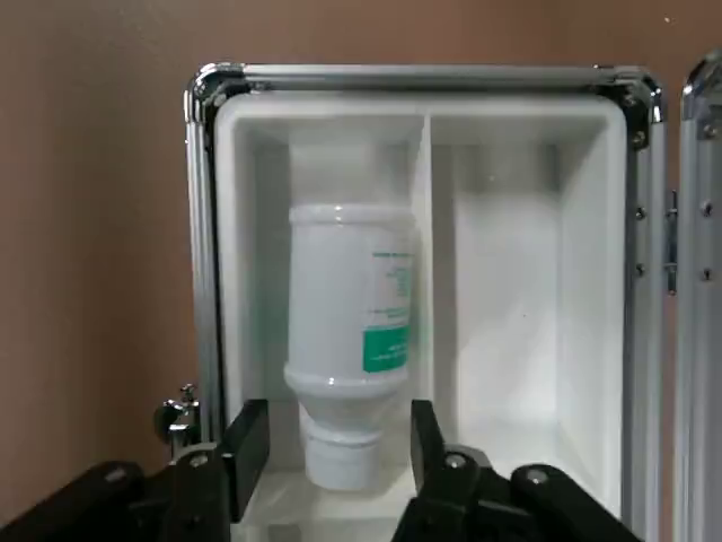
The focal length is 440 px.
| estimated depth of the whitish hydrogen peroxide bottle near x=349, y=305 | 14.1 centimetres. |
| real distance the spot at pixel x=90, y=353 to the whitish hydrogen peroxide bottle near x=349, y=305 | 19.5 centimetres. |
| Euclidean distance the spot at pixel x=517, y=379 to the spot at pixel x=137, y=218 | 22.1 centimetres. |
